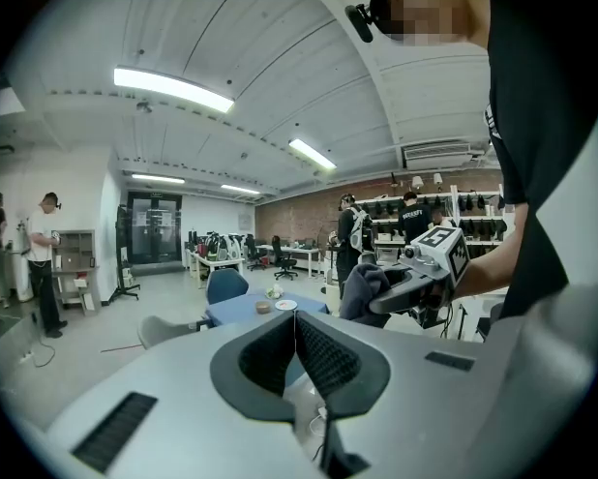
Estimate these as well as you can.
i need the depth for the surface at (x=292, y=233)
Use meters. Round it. 5.27
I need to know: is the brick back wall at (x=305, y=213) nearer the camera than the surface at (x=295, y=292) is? nope
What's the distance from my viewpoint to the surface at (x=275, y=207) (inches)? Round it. 228
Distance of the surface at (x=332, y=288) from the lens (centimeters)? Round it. 222
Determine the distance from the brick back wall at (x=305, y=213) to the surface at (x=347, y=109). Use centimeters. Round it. 342
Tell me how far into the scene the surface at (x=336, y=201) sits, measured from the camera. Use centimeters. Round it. 424
